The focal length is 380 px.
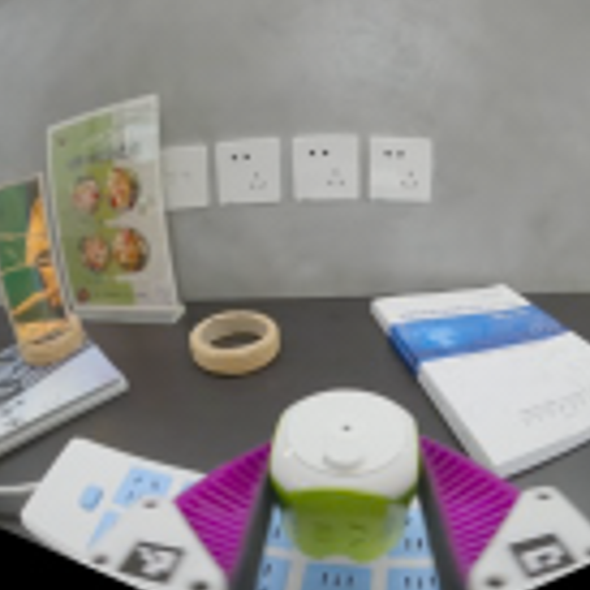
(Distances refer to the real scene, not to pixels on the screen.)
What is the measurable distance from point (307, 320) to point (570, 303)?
0.42 m

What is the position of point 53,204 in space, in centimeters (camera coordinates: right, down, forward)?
(-37.8, -13.7, 48.1)

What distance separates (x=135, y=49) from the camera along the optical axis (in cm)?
43.1

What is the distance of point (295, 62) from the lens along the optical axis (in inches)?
17.12

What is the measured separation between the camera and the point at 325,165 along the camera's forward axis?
48.3 centimetres

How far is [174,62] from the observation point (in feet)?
1.45

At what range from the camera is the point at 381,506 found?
4.71 inches

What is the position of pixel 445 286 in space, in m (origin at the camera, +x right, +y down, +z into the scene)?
(0.227, -0.013, 0.538)

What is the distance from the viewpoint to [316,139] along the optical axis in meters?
0.47

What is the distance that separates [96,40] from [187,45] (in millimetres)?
172

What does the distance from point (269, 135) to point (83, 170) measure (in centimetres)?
27.2

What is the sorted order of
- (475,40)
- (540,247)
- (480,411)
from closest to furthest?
1. (480,411)
2. (475,40)
3. (540,247)

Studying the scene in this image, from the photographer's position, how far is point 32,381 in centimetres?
36.0

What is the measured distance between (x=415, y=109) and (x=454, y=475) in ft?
1.54

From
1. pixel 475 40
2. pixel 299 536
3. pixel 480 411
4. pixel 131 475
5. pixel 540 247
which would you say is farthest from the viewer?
pixel 540 247

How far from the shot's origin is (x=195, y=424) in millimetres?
318

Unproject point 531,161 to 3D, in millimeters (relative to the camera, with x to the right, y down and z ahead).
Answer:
(346, -202, 454)

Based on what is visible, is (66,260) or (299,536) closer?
(299,536)

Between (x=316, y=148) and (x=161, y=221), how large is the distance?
0.23 meters

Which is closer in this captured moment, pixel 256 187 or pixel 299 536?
pixel 299 536

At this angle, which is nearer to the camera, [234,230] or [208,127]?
[208,127]

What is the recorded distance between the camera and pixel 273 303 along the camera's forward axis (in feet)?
1.81

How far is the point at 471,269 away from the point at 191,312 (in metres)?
0.42
